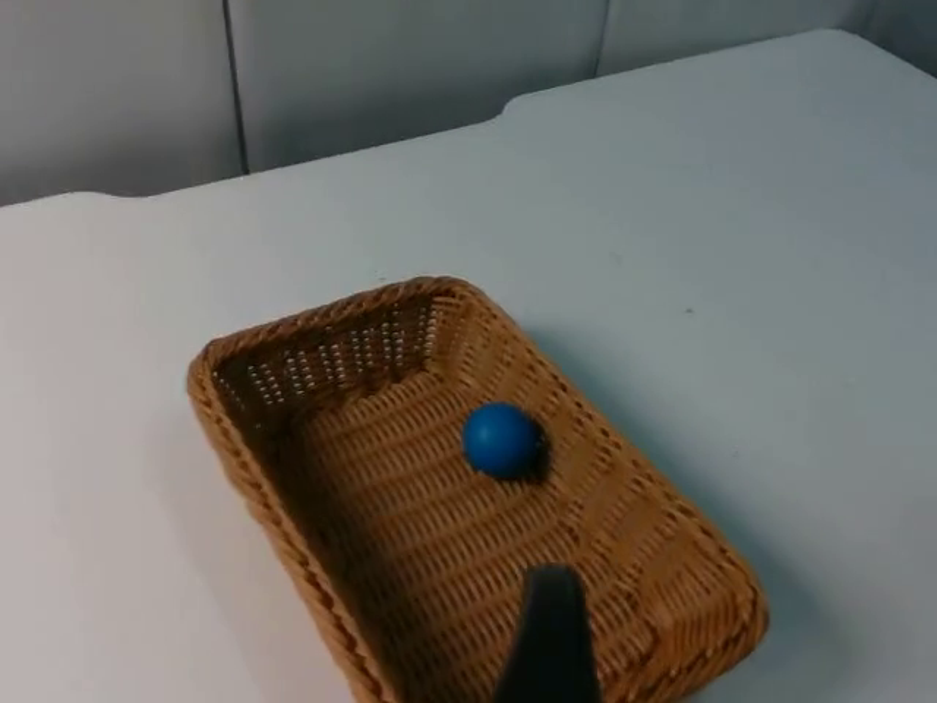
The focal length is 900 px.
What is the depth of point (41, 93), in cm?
70.2
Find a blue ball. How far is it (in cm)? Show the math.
Position in the image: (499, 435)
Endpoints: (463, 440), (539, 440)
Span in pixels = 539 - 463 = 76 px
Physical span ≈ 4.5 cm
Depth = focal length * physical span / span in pixels = 900 * 4.5 / 76 = 53.3 cm
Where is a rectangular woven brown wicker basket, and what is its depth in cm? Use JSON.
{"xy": [333, 406], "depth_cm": 57.0}
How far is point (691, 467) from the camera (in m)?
0.58
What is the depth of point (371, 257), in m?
0.70
